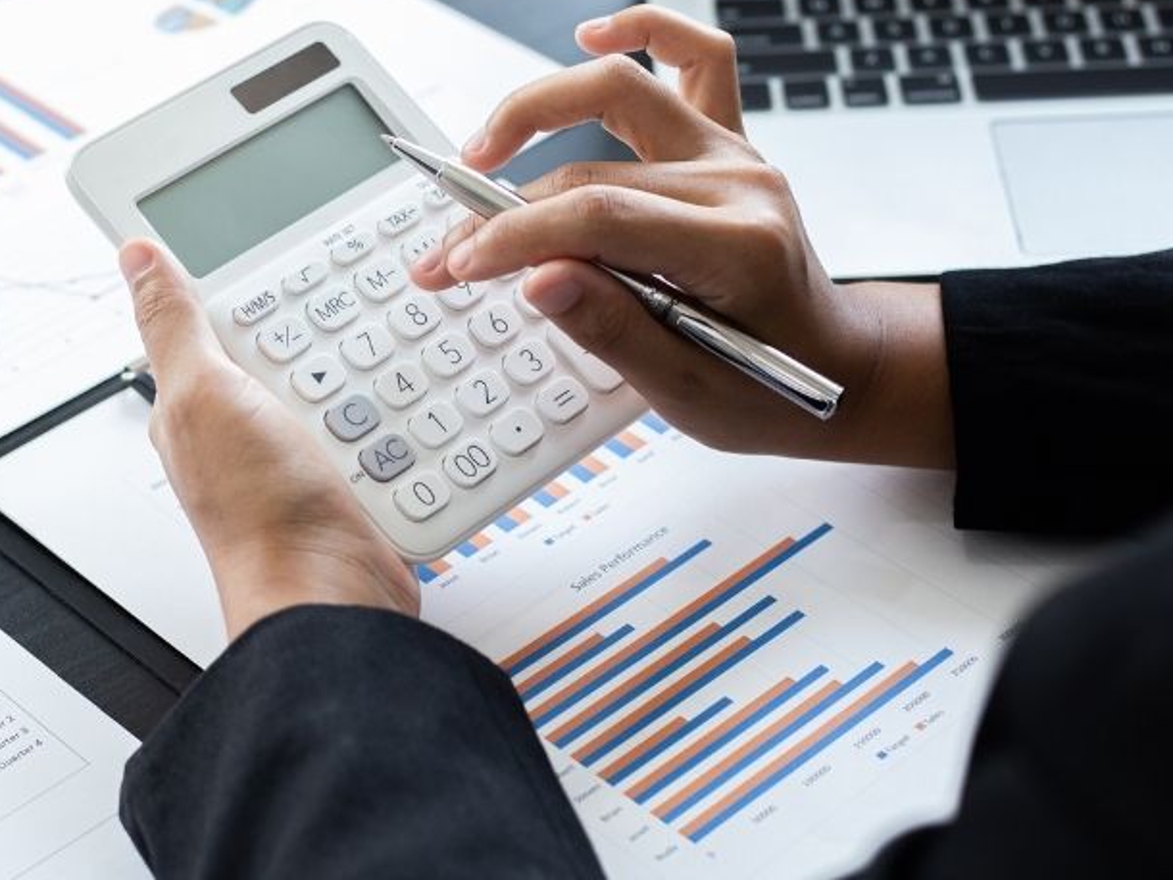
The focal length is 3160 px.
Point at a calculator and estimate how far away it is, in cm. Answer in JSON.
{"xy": [350, 289], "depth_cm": 81.2}
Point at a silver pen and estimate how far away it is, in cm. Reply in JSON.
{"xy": [650, 293], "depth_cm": 77.5}
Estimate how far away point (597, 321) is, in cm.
77.0
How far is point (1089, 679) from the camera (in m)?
0.531
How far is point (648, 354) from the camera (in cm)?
77.8
